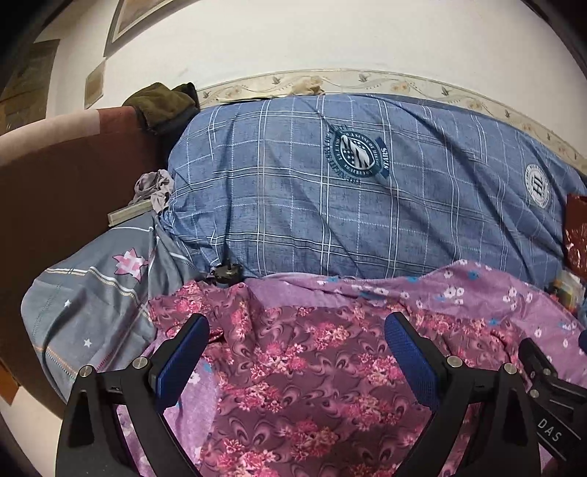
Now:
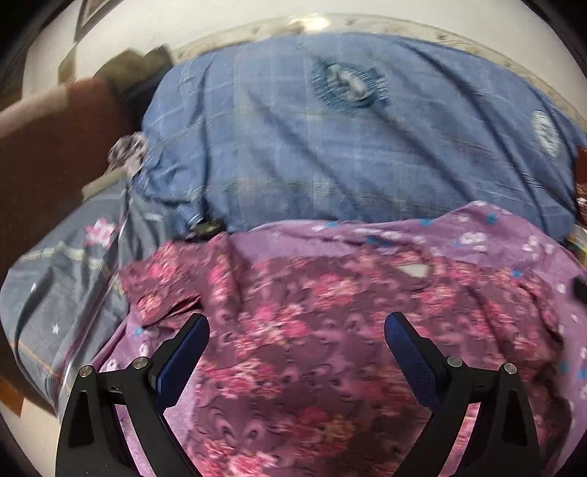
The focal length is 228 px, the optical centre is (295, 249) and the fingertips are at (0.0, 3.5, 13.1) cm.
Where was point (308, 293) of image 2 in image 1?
[310, 336]
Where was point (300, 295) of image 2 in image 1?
[303, 338]
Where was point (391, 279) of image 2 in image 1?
[377, 328]
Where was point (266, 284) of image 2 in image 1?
[277, 327]
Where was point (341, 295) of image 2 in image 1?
[335, 339]
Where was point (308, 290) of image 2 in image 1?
[310, 334]
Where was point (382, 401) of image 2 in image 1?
[360, 419]
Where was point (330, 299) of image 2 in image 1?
[327, 341]
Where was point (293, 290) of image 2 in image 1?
[298, 333]
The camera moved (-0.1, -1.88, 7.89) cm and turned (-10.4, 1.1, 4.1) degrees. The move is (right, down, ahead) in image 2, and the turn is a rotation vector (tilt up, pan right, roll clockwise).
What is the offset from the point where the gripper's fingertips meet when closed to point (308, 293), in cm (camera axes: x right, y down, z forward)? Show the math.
In image 1: (310, 336)
Lens distortion: too large to triangulate
Depth by eye ≈ 28.9 cm
Right of the camera = (x - centre x) * depth / focal length = (308 - 295) * 28.9 / 228 = 1.6 cm
Down from the camera = (y - centre y) * depth / focal length = (293 - 249) * 28.9 / 228 = 5.6 cm
From the fingertips = (right, down, depth) - fingertips = (1.6, 5.6, 28.9) - (0.0, 3.5, 13.1) = (1.6, 2.1, 15.8) cm
Between the fingers? no
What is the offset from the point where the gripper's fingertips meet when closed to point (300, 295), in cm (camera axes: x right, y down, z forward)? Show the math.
In image 1: (303, 338)
Lens distortion: small
Without the rotation = (303, 338) rotated by (10.4, -1.1, -4.1) degrees = (303, 292)
Parallax in x = 303 - 300 = 3 px, too small to triangulate
Depth by eye ≈ 28.9 cm
Right of the camera = (x - centre x) * depth / focal length = (300 - 295) * 28.9 / 228 = 0.6 cm
Down from the camera = (y - centre y) * depth / focal length = (295 - 249) * 28.9 / 228 = 5.8 cm
From the fingertips = (right, down, depth) - fingertips = (0.6, 5.8, 28.9) - (0.0, 3.5, 13.1) = (0.6, 2.3, 15.8) cm
Between the fingers? no
